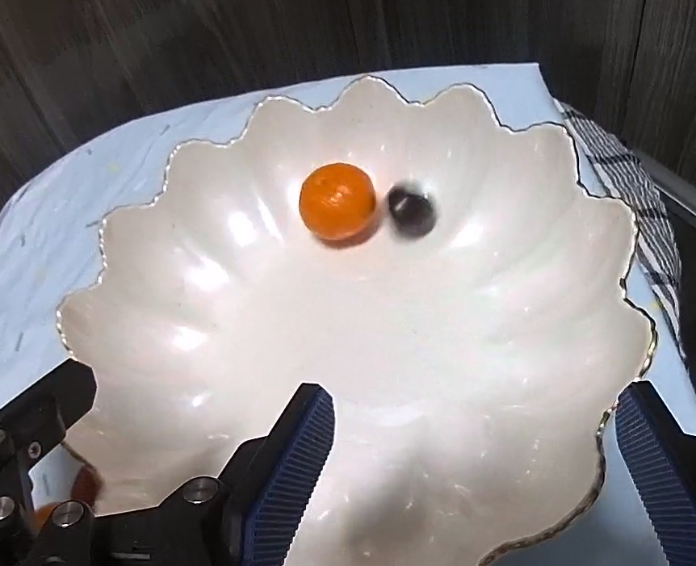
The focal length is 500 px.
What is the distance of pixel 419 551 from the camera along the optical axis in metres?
0.17

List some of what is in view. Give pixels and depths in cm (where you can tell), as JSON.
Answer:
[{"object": "dark plum", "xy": [411, 211], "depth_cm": 28.1}, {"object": "white scalloped bowl", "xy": [346, 388], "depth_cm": 24.3}, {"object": "checked towel", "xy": [637, 203]}]

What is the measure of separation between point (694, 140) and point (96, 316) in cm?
41.0

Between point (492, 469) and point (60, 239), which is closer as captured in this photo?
point (492, 469)

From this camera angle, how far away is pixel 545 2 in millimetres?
343

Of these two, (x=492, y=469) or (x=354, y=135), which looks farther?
(x=354, y=135)

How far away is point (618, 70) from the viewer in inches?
12.57

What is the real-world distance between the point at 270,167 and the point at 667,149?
0.30 meters

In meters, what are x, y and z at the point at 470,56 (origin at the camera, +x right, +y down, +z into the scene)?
(0.122, -0.245, 0.484)

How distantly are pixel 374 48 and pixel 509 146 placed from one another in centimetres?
46.1

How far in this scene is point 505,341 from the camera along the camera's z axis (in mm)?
232

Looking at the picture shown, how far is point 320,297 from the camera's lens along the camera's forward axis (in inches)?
11.02

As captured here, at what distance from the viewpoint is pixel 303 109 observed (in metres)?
0.29

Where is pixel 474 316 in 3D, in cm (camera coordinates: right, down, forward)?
(6.4, 1.7, 24.8)

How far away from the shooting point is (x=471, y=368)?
0.761 ft

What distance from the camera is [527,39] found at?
0.39m

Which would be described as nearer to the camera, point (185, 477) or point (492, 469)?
point (492, 469)

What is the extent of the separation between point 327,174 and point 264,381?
0.385 ft
